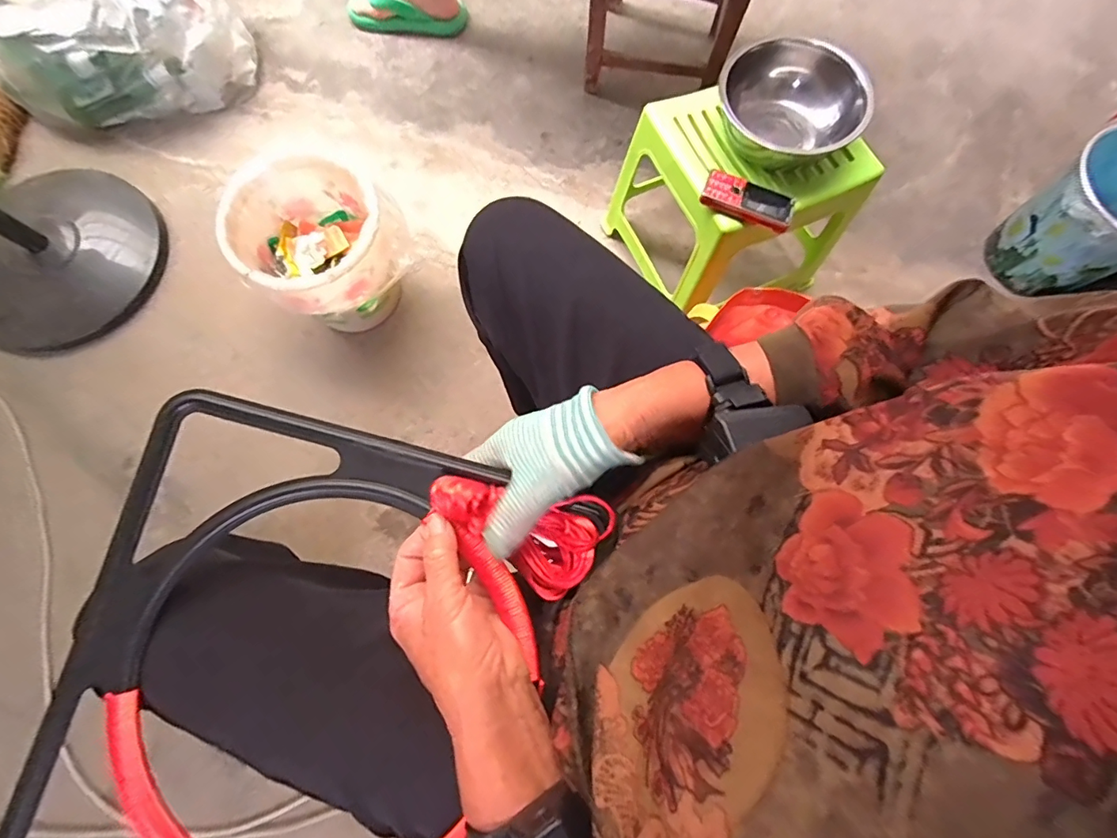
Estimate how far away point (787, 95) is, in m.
0.663
